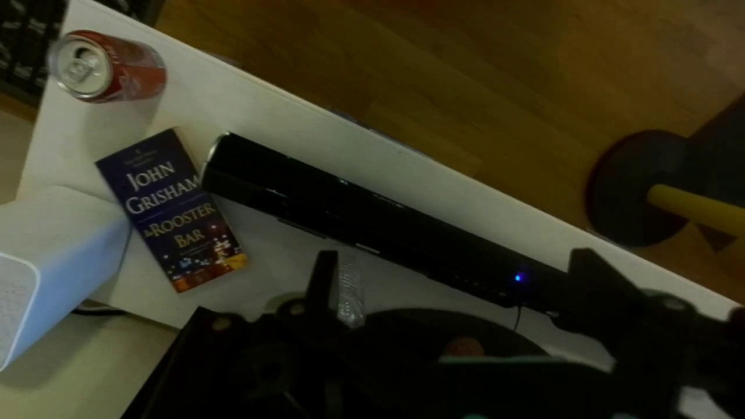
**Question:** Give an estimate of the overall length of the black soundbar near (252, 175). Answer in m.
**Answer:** 0.456 meters.

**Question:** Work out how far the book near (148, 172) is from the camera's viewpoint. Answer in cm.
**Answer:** Around 51.2 centimeters.

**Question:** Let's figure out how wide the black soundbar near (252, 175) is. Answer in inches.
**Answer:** It measures about 2.7 inches.

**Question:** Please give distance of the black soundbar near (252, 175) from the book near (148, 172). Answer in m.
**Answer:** The distance is about 0.140 meters.

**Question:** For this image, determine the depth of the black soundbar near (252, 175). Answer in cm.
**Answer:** Its depth is about 47.4 centimeters.

